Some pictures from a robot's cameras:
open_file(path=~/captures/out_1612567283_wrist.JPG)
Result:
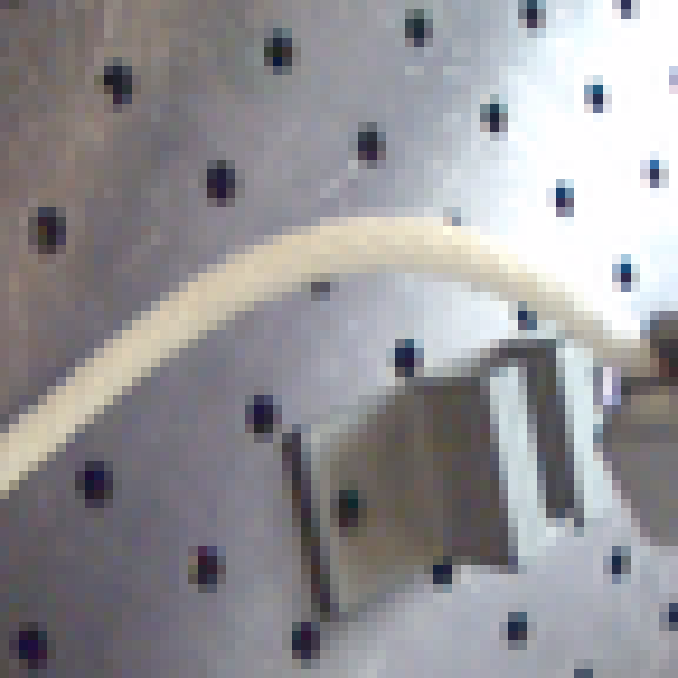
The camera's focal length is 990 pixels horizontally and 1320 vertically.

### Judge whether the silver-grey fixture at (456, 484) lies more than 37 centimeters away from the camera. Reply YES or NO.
NO

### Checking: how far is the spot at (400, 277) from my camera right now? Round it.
about 20 centimeters

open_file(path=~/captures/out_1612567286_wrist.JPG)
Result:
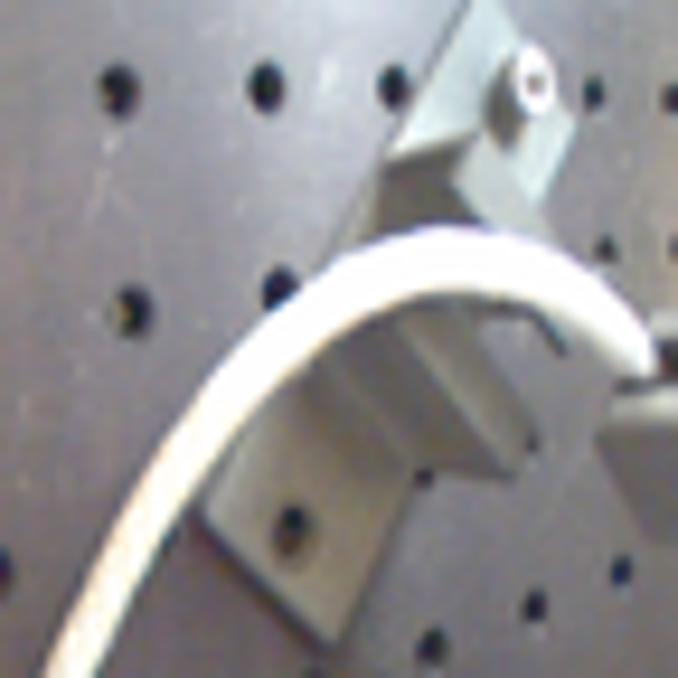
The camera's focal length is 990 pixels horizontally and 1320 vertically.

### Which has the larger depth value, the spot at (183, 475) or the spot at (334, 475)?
the spot at (334, 475)

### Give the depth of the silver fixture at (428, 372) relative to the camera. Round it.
about 13 centimeters

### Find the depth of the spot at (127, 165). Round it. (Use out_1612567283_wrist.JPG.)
about 17 centimeters

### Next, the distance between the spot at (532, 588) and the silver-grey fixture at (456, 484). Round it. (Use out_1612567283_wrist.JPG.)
about 4 centimeters

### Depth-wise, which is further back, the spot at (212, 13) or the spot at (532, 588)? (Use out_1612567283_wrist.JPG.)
the spot at (532, 588)

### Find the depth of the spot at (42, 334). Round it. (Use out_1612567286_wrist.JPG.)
about 13 centimeters

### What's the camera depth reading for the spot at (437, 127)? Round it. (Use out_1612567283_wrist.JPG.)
about 21 centimeters

